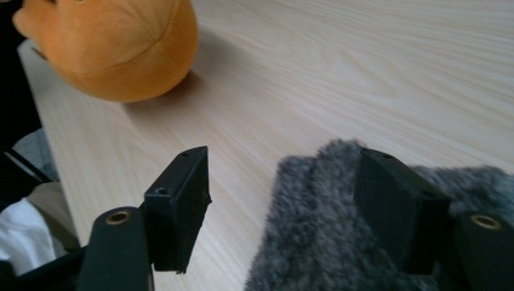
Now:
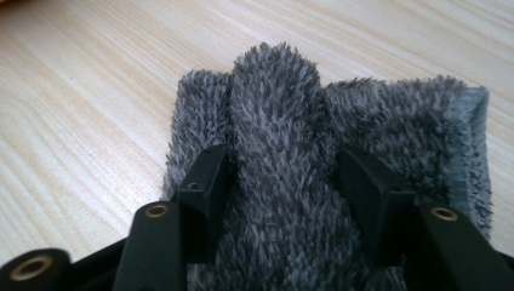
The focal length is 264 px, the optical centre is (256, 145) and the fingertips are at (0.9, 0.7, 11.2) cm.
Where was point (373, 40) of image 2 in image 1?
[428, 133]
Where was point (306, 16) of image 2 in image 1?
[369, 114]
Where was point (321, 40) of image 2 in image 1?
[382, 133]
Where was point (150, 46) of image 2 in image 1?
[252, 136]
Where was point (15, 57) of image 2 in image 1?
[170, 143]
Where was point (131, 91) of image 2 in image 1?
[238, 168]
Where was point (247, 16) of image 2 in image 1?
[324, 115]
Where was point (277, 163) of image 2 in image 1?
[346, 229]
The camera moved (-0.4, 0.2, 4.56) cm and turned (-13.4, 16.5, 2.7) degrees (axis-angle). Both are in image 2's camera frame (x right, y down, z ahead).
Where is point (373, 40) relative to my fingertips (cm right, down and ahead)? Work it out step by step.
Match in image 1: (428, 133)
Lens distortion: small
With the camera's turn undone = (428, 133) rotated by (13.4, -16.5, -2.7) degrees = (337, 69)
Disparity in x = 337 - 373 = -36 px
Pixels from centre = 337 - 256 = 81 px
Depth = (focal length · move right - pixels from centre · move ahead) / disparity = (264 · (-0.4) - 81 · 4.56) / (-36) = (-105.6 - 369.36) / (-36) = -474.96 / (-36) = 13.2 cm
Right of the camera = (x - centre x) · depth / focal length = (373 - 256) · 13.2 / 264 = 5.8 cm
Down from the camera = (y - centre y) · depth / focal length = (40 - 145) · 13.2 / 264 = -5.2 cm
From the fingertips = (right, down, depth) - fingertips = (5.8, -5.2, 13.2) - (0.9, 0.7, 11.2) = (4.9, -5.9, 2.0) cm
Between the fingers? no
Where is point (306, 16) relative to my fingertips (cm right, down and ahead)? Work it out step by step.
Match in image 1: (369, 114)
Lens distortion: small
With the camera's turn undone = (369, 114) rotated by (13.4, -16.5, -2.7) degrees = (287, 50)
Disparity in y = 50 - 16 = 34 px
Pixels from centre = 50 - 145 = -95 px
Depth = (focal length · move down - pixels from centre · move ahead) / disparity = (264 · 0.2 - (-95) · 4.56) / 34 = (52.8 - (-433.2)) / 34 = 486 / 34 = 14.3 cm
Right of the camera = (x - centre x) · depth / focal length = (306 - 256) · 14.3 / 264 = 2.7 cm
Down from the camera = (y - centre y) · depth / focal length = (16 - 145) · 14.3 / 264 = -7.0 cm
From the fingertips = (right, down, depth) - fingertips = (2.7, -7.0, 14.3) - (0.9, 0.7, 11.2) = (1.8, -7.7, 3.1) cm
Between the fingers? no
